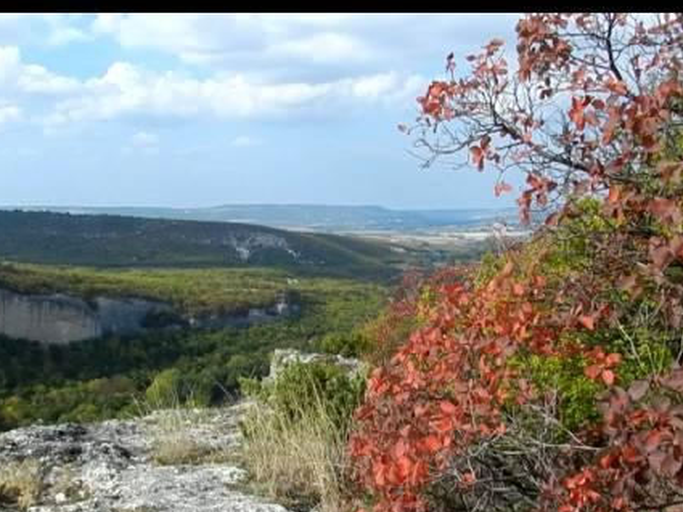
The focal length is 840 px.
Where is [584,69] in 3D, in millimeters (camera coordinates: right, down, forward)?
(1030, -790, 3670)

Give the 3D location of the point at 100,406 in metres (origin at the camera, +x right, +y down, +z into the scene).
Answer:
(-6.61, 4.14, 22.51)

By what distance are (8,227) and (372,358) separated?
6131 cm

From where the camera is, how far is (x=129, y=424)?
8469mm

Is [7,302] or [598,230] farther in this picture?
[7,302]

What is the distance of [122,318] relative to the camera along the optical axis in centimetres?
3789

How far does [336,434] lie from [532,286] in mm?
2822

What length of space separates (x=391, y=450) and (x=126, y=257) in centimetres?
6668

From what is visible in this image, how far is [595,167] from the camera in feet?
10.6

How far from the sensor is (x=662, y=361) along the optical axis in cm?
424

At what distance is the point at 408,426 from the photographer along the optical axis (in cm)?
378

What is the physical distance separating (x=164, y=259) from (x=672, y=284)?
227ft

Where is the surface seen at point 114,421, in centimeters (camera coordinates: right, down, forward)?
(-243, 177, 879)

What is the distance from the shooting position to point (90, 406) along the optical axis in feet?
71.7

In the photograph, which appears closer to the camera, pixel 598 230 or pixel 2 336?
pixel 598 230

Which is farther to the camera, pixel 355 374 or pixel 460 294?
pixel 355 374

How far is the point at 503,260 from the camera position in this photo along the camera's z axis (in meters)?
4.45

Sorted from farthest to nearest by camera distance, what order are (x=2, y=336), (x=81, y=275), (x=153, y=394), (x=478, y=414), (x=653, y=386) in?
(x=81, y=275) → (x=2, y=336) → (x=153, y=394) → (x=478, y=414) → (x=653, y=386)

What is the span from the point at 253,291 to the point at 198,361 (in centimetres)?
1798

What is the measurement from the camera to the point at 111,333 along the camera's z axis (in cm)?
3700

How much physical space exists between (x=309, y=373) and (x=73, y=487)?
7.43 ft

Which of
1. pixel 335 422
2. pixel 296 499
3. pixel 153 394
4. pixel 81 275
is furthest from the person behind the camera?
pixel 81 275

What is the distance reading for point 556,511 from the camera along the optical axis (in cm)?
332
